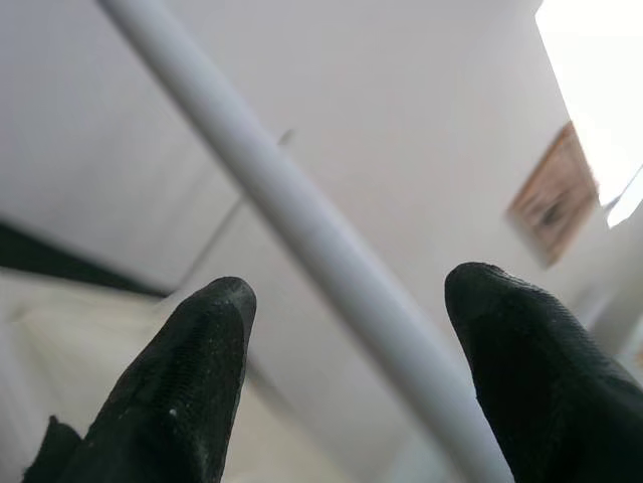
(1) The point at (474, 280) — depth?
Options: 0.089 metres | 0.717 metres | 0.179 metres | 0.358 metres
Solution: 0.089 metres
(2) I want to know how far the point at (96, 233) is from the camera.
Options: 0.510 metres | 0.726 metres | 0.252 metres | 0.359 metres
Solution: 0.726 metres
(3) Along the viewing direction, how far away is the point at (339, 115)?
Options: 1.497 metres | 0.809 metres
Solution: 0.809 metres
(4) Distance from camera to the point at (143, 167): does it exceed 1 metre?
Options: Yes | No
Solution: No
(5) Say which is more distant from the camera: the point at (534, 334) or the point at (166, 237).
Options: the point at (534, 334) | the point at (166, 237)
Solution: the point at (166, 237)
(6) What's the range from the camera to the point at (192, 252)?
Options: 1.318 metres | 0.779 metres
Solution: 0.779 metres
